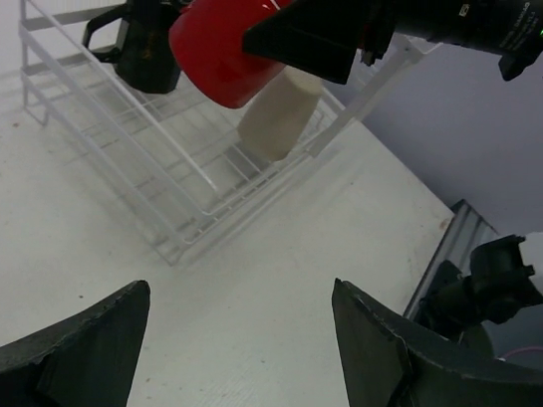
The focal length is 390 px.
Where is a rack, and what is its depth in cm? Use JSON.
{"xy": [179, 193], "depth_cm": 34.5}
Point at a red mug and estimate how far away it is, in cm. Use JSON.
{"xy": [206, 35], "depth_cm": 28.4}
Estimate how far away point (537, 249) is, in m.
0.444
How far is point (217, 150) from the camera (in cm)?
54.2
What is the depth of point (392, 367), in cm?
9.2
